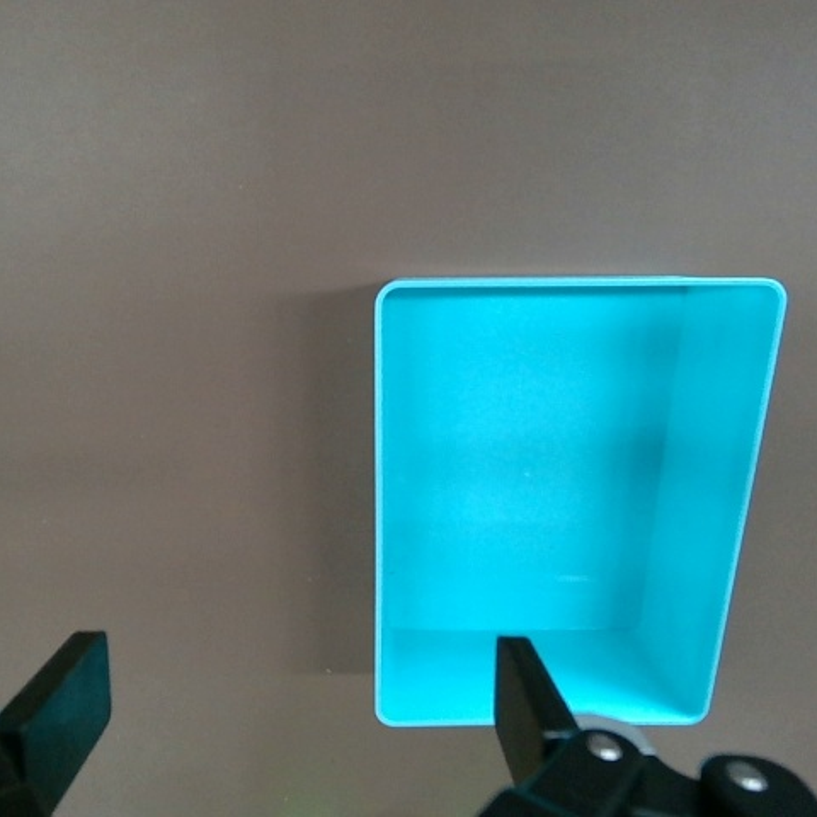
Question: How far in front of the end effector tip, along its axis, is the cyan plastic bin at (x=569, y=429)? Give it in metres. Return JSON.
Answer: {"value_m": 0.35}

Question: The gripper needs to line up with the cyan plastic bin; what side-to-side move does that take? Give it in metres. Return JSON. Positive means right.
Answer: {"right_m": 0.18}

